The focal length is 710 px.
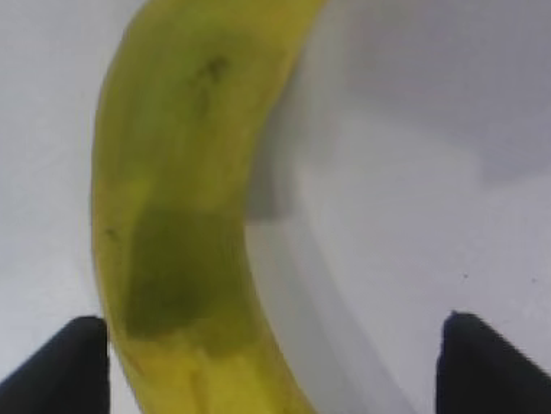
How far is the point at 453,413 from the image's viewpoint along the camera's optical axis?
11.2cm

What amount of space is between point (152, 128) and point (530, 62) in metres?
0.09

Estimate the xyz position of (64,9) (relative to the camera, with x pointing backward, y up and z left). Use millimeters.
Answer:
(-158, 44, 47)

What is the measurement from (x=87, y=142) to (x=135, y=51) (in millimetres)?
36

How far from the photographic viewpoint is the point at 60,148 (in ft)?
0.54

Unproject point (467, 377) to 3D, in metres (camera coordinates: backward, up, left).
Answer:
(-0.105, -0.024, -0.028)

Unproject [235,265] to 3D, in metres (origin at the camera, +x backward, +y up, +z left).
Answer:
(-0.142, -0.012, 0.008)

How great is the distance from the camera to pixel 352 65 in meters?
0.16

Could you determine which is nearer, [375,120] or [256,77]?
[256,77]

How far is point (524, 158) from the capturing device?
0.17 m

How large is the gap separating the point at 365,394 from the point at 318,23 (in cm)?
9.2

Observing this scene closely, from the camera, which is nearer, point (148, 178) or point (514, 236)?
point (148, 178)

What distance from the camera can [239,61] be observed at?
132 mm

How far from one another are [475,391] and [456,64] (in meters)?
0.09

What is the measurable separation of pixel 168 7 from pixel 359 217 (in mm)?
68

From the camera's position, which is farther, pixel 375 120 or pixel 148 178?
pixel 375 120

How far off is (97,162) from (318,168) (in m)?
0.06

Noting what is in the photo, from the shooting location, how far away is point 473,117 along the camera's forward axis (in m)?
0.17

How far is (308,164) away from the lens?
0.551 feet

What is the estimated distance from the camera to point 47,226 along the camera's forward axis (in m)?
0.17

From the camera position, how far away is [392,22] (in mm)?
161
